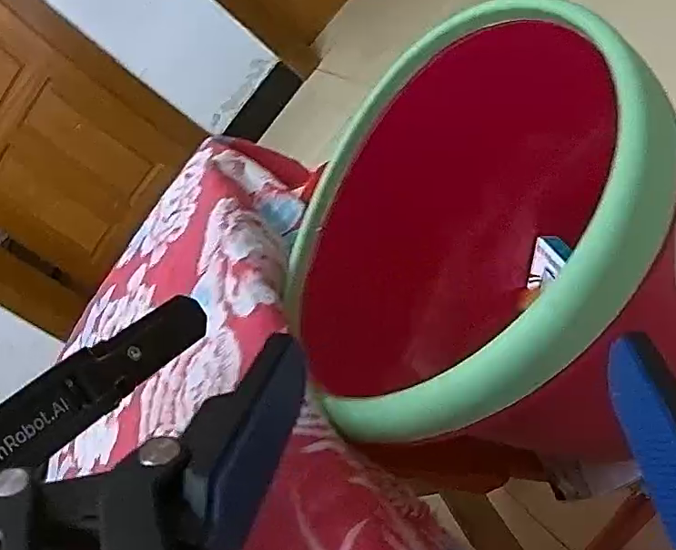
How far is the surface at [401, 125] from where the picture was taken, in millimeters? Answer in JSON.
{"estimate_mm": 367}
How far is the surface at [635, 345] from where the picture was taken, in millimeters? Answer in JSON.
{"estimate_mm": 98}
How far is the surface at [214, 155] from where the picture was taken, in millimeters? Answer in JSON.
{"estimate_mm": 480}
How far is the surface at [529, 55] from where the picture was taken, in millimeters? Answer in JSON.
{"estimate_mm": 291}
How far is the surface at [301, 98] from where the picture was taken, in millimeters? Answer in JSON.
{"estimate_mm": 1880}
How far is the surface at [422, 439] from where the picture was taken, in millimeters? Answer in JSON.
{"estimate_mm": 206}
